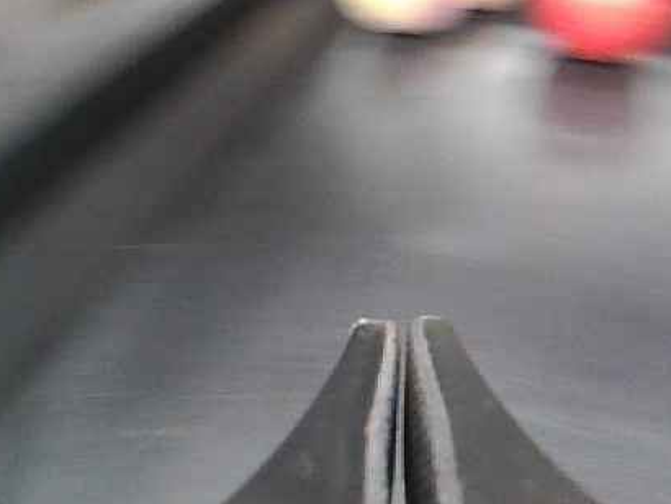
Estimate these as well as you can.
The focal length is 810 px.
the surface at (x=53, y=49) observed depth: 21 in
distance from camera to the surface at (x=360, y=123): 23 in
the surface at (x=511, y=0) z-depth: 29 in
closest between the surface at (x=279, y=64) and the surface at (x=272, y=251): The surface at (x=272, y=251)
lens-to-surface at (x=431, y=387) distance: 4 in
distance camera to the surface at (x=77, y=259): 18 in
